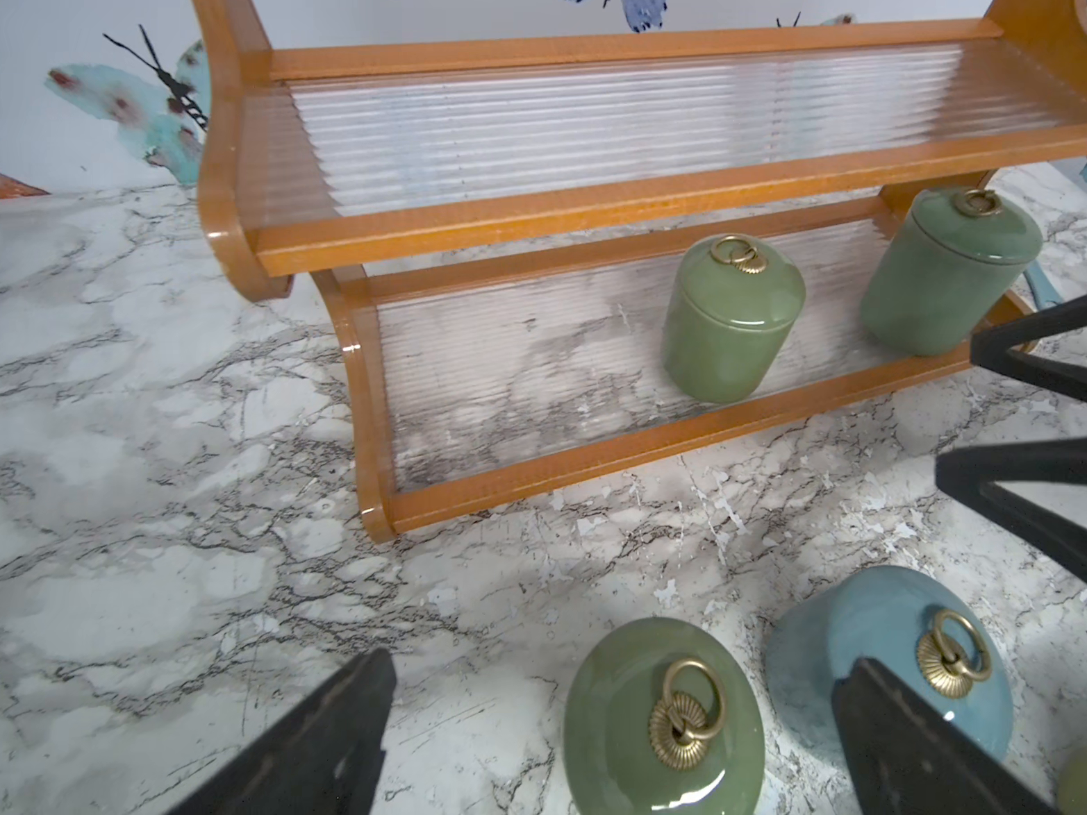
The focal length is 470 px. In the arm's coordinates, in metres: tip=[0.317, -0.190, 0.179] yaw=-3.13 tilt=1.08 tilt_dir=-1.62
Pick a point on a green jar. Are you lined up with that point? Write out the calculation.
Green jar: at (664, 714)
Going straight down, the gripper lands at: (581, 711)
Gap right in the picture ≈ 0.028 m
Gap up in the picture ≈ -0.001 m
Picture right, in the arm's axes = (cos(yaw), sin(yaw)) = (cos(-3.13), sin(-3.13)) = (-1.000, -0.012)
Picture up, in the arm's axes = (-sin(yaw), cos(yaw)) = (0.012, -1.000)
Move = gap right × picture right + gap up × picture up = 0.028 × (-1.000, -0.012) + (-0.001) × (0.012, -1.000) = (-0.028, 0.001) m
Target = tip + move = (0.317, -0.190) + (-0.028, 0.001) = (0.289, -0.189) m
Length of the move = √((-0.028)² + 0.001²) = 0.028 m
Lined up (within 0.02 m)? 0.028 ≥ 0.02, so no
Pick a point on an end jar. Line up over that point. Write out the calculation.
End jar: at (945, 273)
Going straight down, the gripper lands at: (581, 711)
Gap right in the picture ≈ 0.225 m
Gap up in the picture ≈ 0.225 m
Picture right, in the arm's axes = (cos(yaw), sin(yaw)) = (cos(-3.13), sin(-3.13)) = (-1.000, -0.012)
Picture up, in the arm's axes = (-sin(yaw), cos(yaw)) = (0.012, -1.000)
Move = gap right × picture right + gap up × picture up = 0.225 × (-1.000, -0.012) + 0.225 × (0.012, -1.000) = (-0.222, -0.228) m
Target = tip + move = (0.317, -0.190) + (-0.222, -0.228) = (0.095, -0.418) m
Length of the move = √((-0.222)² + (-0.228)²) = 0.318 m
Already lined up (within 0.02 m)? 0.318 ≥ 0.02, so no
